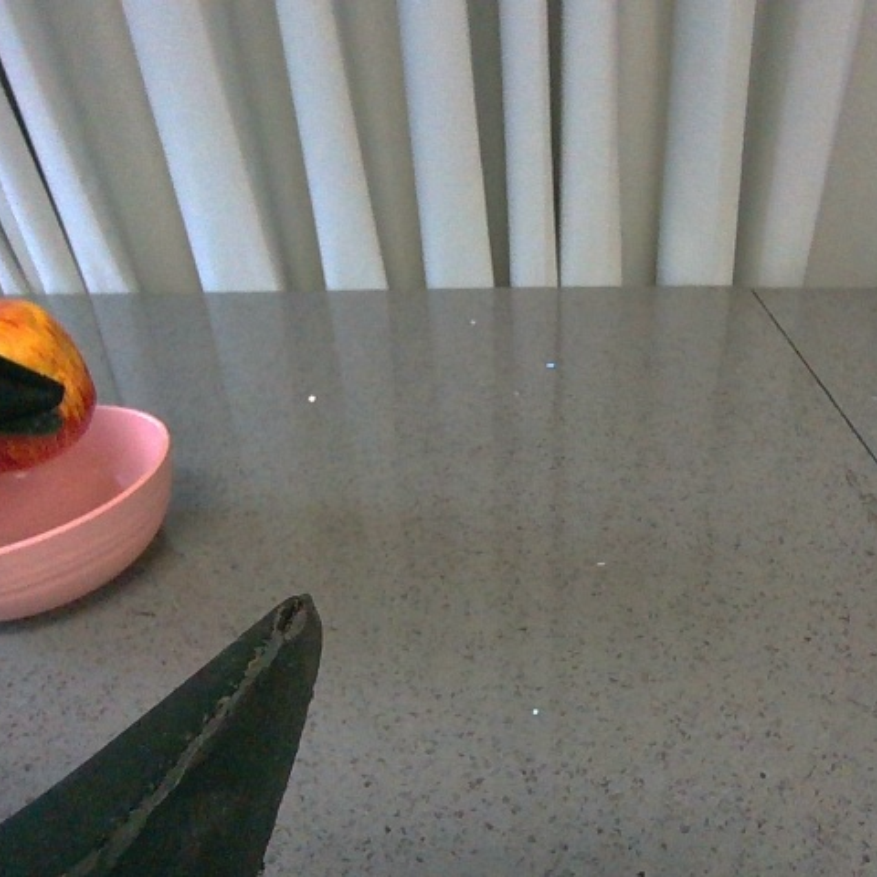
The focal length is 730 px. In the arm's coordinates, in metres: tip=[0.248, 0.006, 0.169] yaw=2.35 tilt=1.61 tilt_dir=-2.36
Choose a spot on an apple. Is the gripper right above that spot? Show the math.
Apple: at (73, 375)
Spot straight below the gripper: below the picture
Gap right in the picture ≈ -0.191 m
Gap up in the picture ≈ 0.185 m
Picture right, in the arm's axes = (cos(yaw), sin(yaw)) = (cos(2.35), sin(2.35)) = (-0.703, 0.711)
Picture up, in the arm's axes = (-sin(yaw), cos(yaw)) = (-0.711, -0.703)
Move = gap right × picture right + gap up × picture up = -0.191 × (-0.703, 0.711) + 0.185 × (-0.711, -0.703) = (0.003, -0.266) m
Goal = tip + move = (0.248, 0.006) + (0.003, -0.266) = (0.251, -0.260) m
Distance to move = √(0.003² + (-0.266)²) = 0.266 m
Lined up (within 0.02 m)? 0.266 ≥ 0.02, so no
